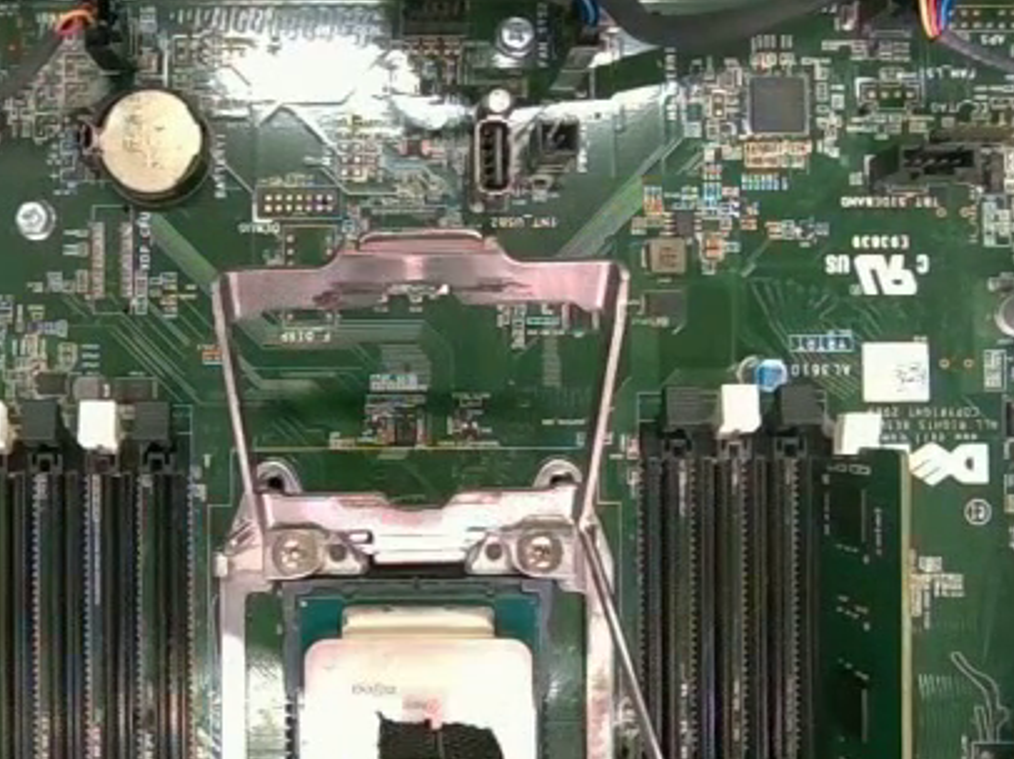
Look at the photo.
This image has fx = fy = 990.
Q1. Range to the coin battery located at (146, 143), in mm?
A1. Along the camera's viewing axis, the coin battery located at (146, 143) is 189 millimetres out.

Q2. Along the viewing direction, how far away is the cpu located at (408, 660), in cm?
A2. The z-distance from the camera to the cpu located at (408, 660) is 18.3 centimetres.

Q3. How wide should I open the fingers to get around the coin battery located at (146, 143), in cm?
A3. To grasp the coin battery located at (146, 143), the gripper must open about 2.1 centimetres.

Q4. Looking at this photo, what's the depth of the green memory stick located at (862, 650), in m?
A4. Relative to the camera, the green memory stick located at (862, 650) sits at a depth of 0.172 metres.

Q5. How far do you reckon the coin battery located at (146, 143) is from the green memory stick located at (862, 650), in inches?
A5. The direct distance between the coin battery located at (146, 143) and the green memory stick located at (862, 650) works out to 6.3 inches.

